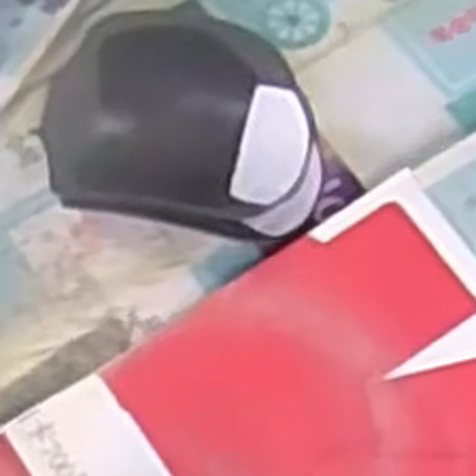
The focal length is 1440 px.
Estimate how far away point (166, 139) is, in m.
0.719
